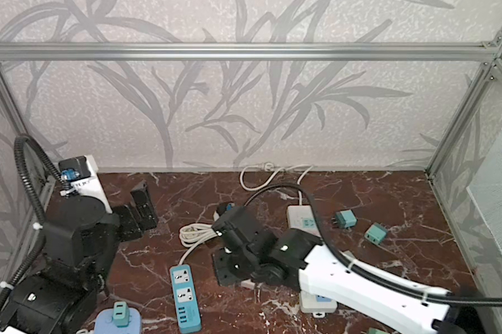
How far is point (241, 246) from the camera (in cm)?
64.2
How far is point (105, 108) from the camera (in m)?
1.119
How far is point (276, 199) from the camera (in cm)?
118.9
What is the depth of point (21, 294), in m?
0.470
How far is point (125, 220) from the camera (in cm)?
60.0
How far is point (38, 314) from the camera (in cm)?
45.9
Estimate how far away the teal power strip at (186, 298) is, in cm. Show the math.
Actual span ≈ 16.6 cm
Opposite edges: (180, 265), (192, 332)
Apparent span = √((192 − 180)² + (332 − 265)²) = 68 px
Focal length ≈ 410 px
Distance from the camera = focal length × actual span ÷ apparent span = 410 × 16.6 ÷ 68 = 100.1 cm
